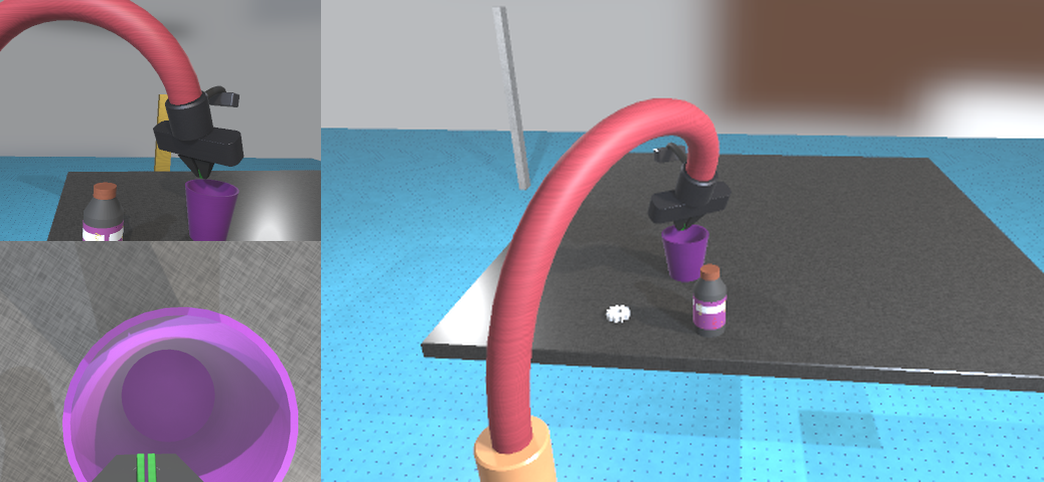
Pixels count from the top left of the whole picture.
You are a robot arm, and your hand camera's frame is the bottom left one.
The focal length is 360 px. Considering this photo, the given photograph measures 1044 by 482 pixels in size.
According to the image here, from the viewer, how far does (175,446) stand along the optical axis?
0.214 meters

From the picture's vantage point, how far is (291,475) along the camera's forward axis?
228 mm

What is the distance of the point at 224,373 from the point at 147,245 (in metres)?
0.090

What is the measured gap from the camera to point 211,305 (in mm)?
222

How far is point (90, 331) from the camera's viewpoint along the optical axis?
22.0 cm

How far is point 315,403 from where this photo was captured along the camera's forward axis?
0.744 ft

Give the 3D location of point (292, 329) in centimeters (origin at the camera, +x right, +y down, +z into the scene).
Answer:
(8.1, -1.9, 22.4)

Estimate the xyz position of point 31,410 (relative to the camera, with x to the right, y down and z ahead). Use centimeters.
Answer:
(-8.1, 3.1, 22.1)

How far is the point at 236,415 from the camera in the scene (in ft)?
0.614

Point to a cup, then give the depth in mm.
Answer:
(185, 405), 220 mm

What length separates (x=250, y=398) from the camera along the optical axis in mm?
170

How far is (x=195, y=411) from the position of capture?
0.220 meters

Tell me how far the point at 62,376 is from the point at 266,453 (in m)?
0.129
